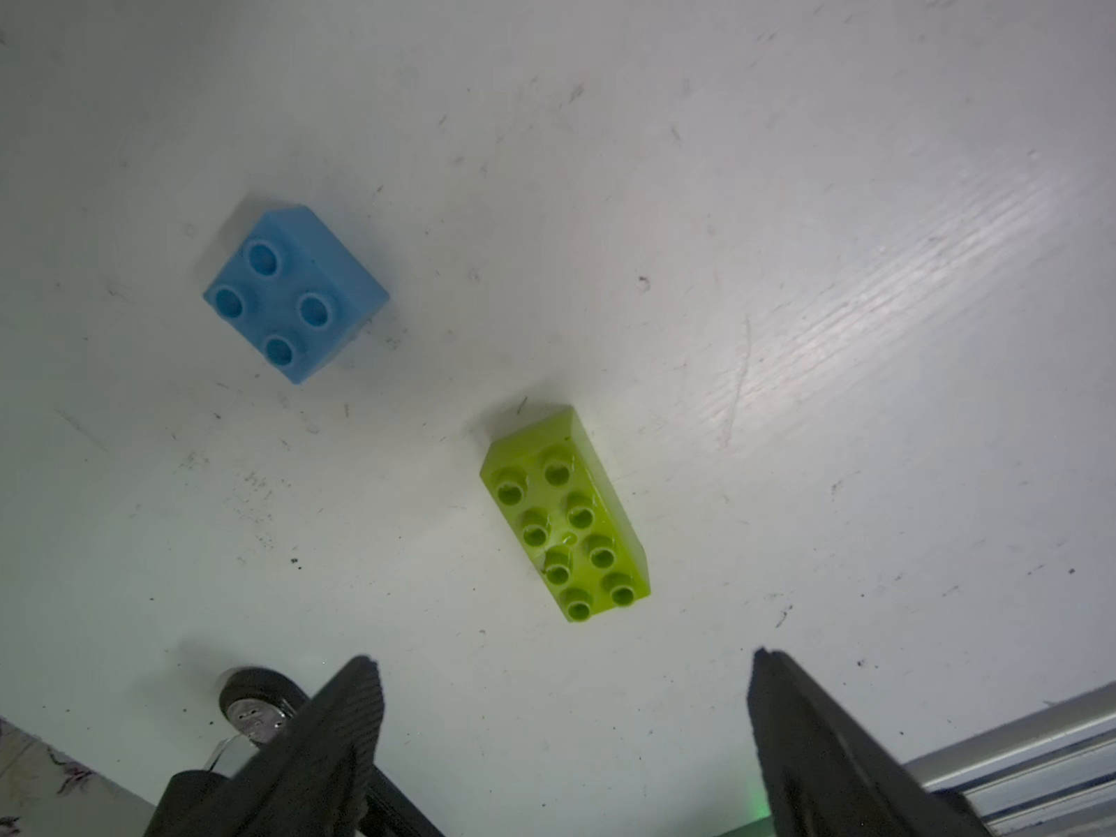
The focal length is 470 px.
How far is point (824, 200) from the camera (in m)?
0.126
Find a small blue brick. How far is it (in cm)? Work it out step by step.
Position in the image: (292, 292)
Edge pixels: (247, 339), (340, 242)
Apparent size = √((340 − 247)² + (339 − 242)²) = 134 px
Physical size ≈ 3.5 cm
Depth = focal length × physical size ÷ apparent size = 470 × 3.5 ÷ 134 = 12.3 cm
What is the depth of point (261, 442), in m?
0.165
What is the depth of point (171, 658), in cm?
21.4
